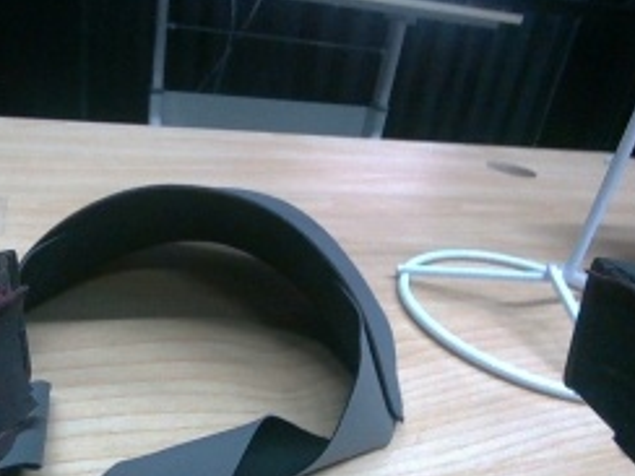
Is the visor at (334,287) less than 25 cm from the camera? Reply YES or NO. YES
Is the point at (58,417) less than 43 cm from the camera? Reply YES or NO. YES
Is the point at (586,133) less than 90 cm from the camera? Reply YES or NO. NO
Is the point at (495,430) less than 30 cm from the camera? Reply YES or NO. YES
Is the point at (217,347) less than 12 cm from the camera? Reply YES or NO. NO
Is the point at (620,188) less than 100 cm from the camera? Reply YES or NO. YES
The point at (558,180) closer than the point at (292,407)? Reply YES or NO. NO
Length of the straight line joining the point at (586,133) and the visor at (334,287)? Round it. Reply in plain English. Looks like 159 cm.
